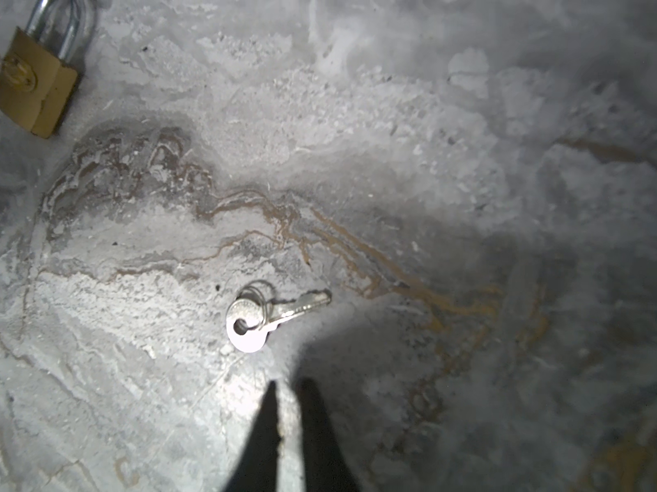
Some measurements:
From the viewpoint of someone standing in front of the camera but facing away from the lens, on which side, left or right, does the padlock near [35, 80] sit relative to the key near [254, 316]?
left
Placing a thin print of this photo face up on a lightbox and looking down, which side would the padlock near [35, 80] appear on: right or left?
left
